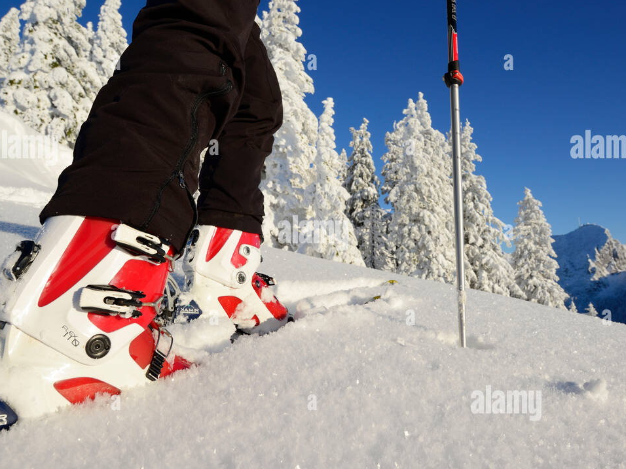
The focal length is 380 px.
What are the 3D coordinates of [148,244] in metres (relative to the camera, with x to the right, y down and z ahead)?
(-0.41, 0.03, 0.95)

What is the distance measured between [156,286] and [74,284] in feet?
0.65

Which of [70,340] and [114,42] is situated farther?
[114,42]

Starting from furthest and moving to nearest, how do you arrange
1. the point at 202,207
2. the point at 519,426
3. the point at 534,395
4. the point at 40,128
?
the point at 40,128 > the point at 202,207 > the point at 534,395 > the point at 519,426

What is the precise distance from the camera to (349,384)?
0.99 m

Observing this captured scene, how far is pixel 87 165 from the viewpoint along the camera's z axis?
915 mm

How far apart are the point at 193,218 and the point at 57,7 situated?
23446 millimetres

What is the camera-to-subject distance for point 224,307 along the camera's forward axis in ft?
5.04

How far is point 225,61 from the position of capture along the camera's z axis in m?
1.13

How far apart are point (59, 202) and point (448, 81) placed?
1.55 m

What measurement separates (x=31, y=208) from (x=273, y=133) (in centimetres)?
499

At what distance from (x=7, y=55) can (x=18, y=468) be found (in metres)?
39.4

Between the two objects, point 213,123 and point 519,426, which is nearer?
point 519,426

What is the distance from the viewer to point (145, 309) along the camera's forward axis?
102 cm

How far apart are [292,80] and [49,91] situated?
12.1 metres

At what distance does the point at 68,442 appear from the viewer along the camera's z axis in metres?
0.72

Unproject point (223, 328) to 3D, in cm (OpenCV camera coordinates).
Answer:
(-34, 37, 146)

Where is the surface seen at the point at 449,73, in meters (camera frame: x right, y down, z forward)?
(0.59, -0.69, 1.72)

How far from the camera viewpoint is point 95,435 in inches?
29.3

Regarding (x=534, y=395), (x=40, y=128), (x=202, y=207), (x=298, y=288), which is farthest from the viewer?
(x=40, y=128)

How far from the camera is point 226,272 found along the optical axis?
1.53m

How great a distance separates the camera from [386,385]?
3.26ft

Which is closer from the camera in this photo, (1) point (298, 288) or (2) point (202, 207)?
(2) point (202, 207)
